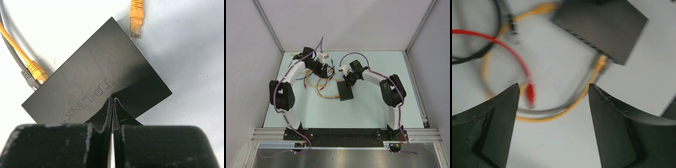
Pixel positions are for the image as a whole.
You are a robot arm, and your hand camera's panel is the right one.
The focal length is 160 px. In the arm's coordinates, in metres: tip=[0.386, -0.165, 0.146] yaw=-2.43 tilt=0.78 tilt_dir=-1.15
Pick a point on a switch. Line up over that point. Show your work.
Switch: at (604, 22)
Spot straight below the gripper: (532, 69)
Offset right in the picture ≈ 0.120 m
Offset up in the picture ≈ 0.078 m
Picture right, in the arm's axes = (cos(yaw), sin(yaw)) = (cos(-2.43), sin(-2.43)) = (-0.757, -0.653)
Picture up, in the arm's axes = (-sin(yaw), cos(yaw)) = (0.653, -0.757)
Move = offset right * picture right + offset up * picture up = 0.120 * (-0.757, -0.653) + 0.078 * (0.653, -0.757) = (-0.040, -0.137) m
Target = tip + move = (0.386, -0.165) + (-0.040, -0.137) = (0.346, -0.302) m
Distance to move = sqrt((-0.040)^2 + (-0.137)^2) = 0.143 m
Lined up before moving (within 0.02 m)? 0.143 >= 0.02, so no
